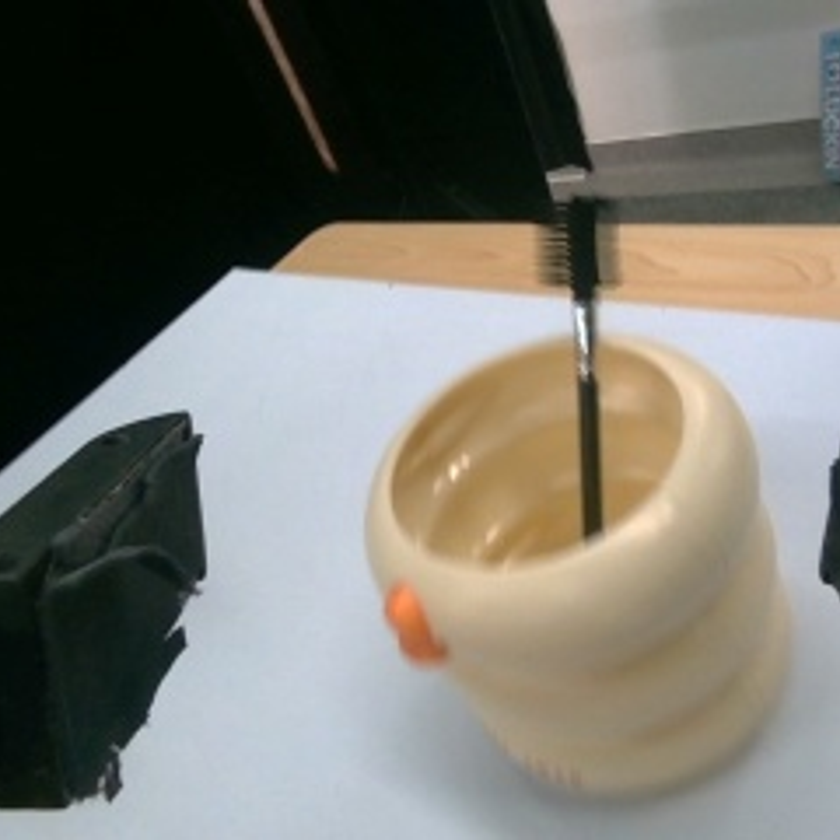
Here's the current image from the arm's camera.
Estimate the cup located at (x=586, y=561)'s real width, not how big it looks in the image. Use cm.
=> 9.7
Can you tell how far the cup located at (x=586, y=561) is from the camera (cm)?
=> 16.0
